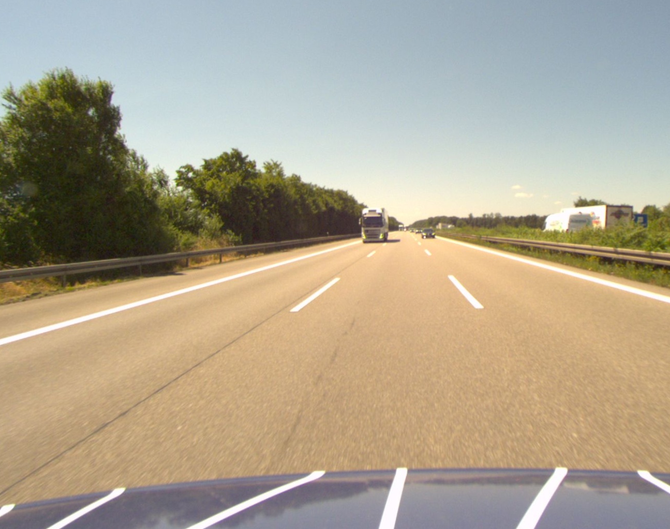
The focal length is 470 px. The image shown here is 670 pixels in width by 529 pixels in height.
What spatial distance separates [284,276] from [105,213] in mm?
10152

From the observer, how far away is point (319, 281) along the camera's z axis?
15.3m

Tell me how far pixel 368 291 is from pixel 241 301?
319 cm

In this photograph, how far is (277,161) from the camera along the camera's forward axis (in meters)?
53.3

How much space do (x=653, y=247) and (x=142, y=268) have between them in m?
17.6

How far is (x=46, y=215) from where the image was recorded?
18.4 m

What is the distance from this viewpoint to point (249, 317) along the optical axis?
9.48 meters

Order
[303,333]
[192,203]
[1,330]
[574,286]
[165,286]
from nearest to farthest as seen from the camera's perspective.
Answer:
[303,333], [1,330], [574,286], [165,286], [192,203]

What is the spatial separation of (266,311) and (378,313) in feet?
7.94

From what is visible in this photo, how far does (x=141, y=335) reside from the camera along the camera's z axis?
849cm

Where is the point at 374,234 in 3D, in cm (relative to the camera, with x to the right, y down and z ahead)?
(487, -343, 5262)

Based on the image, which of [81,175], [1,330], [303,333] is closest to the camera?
[303,333]

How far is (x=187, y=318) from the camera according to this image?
32.6 feet

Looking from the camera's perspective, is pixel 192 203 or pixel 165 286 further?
pixel 192 203

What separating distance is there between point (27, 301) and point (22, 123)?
927cm

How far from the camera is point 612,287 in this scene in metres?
10.8

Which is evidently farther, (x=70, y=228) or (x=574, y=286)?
(x=70, y=228)

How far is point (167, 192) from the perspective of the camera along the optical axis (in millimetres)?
25418

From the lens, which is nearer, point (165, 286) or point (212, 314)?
point (212, 314)

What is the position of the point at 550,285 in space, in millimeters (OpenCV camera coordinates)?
(5758, 553, 11842)

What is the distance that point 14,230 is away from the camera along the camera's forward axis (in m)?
17.6

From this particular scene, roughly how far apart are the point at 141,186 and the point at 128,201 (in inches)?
76.9

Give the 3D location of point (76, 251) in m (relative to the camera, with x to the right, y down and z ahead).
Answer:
(-10.23, -0.61, 20.94)
